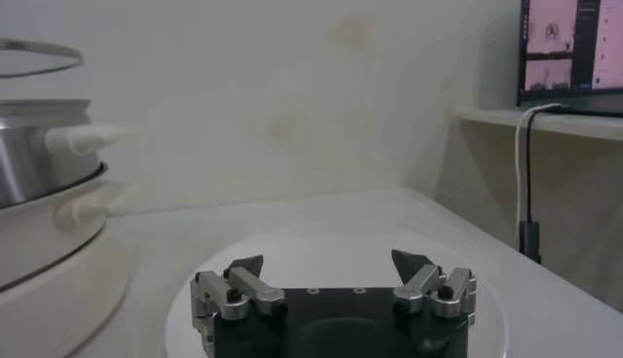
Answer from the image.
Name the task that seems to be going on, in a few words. Handling stacked cookware
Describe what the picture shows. A black and silver gripper reaches over a round white surface on a white tabletop, with stacked cookware on the left and part of a screen on a shelf at the upper right.
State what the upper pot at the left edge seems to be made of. It seems to be made of shiny metal, with pale handles that look like plastic.
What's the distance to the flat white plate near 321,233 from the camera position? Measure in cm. The camera sees the flat white plate near 321,233 at a depth of 46 cm.
